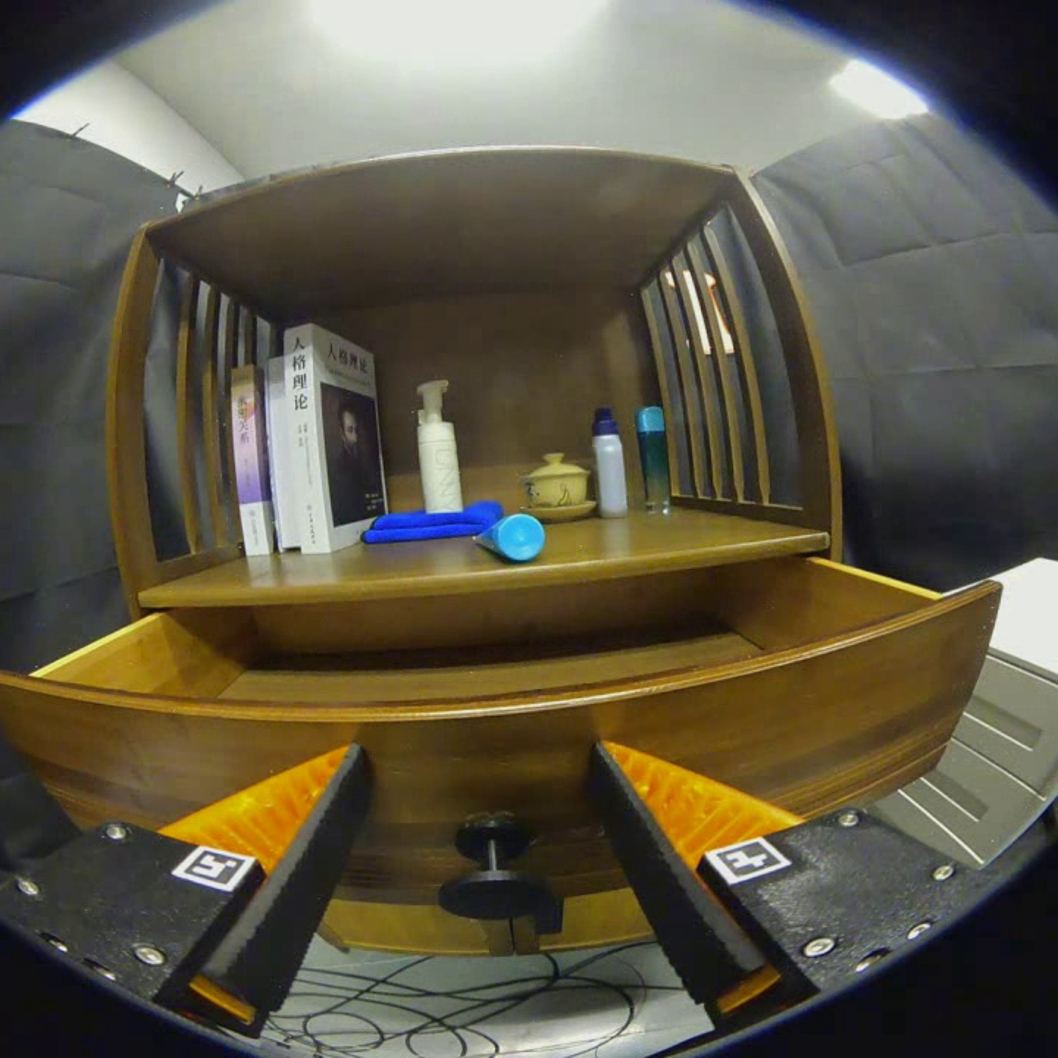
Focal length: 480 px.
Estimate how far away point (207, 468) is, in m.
0.441
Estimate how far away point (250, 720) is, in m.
0.138
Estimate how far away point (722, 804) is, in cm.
9.0
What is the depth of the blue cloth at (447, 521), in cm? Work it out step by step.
Physical size ≈ 14.9 cm
Endpoints: (363, 533), (501, 515)
Size in the image = sqrt((501 - 363)^2 + (533 - 515)^2) = 139 px
Depth = focal length * physical size / size in the image = 480 * 14.9 / 139 = 51.5 cm
